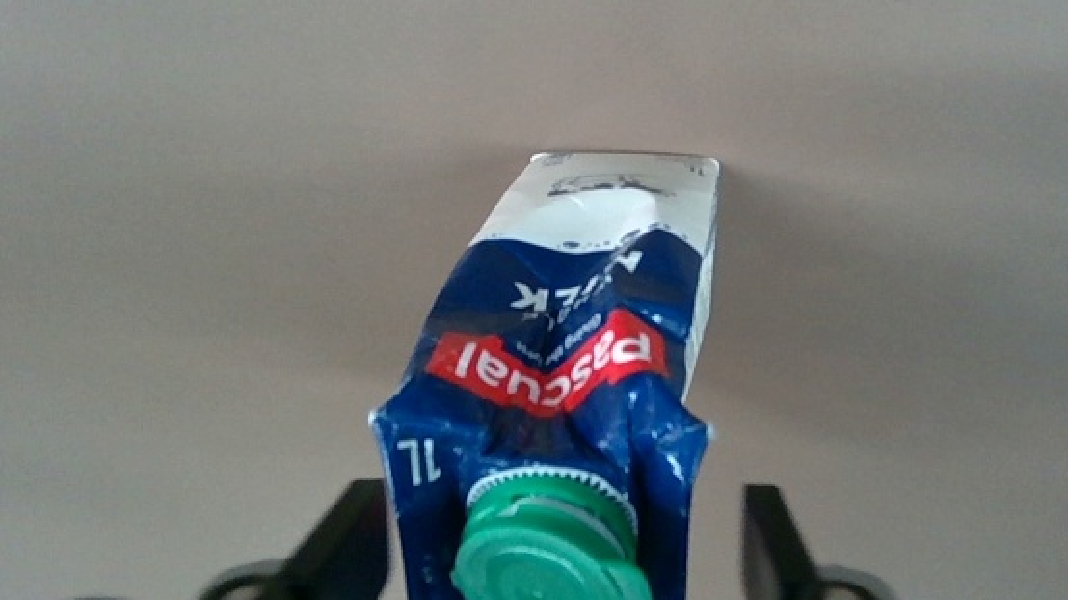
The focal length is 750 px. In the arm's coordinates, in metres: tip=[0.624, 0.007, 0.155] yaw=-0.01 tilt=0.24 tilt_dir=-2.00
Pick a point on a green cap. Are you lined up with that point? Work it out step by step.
Green cap: pixel (546, 572)
Going straight down, the gripper lands at: (572, 513)
Error right in the image ≈ 0.003 m
Error up in the image ≈ 0.022 m (as if seen from straight overhead; perspective puts the point's pixel below the landing spot)
Image right, in the arm's axes = (cos(yaw), sin(yaw)) = (cos(-0.01), sin(-0.01)) = (1.000, -0.010)
Image up, in the arm's axes = (-sin(yaw), cos(yaw)) = (0.010, 1.000)
Move = error right × image right + error up × image up = 0.003 × (1.000, -0.010) + 0.022 × (0.010, 1.000) = (0.003, 0.022) m
Target = tip + move = (0.624, 0.007) + (0.003, 0.022) = (0.627, 0.029) m
Length of the move = √(0.003² + 0.022²) = 0.022 m
Lined up (within 0.02 m)? 0.022 ≥ 0.02, so no
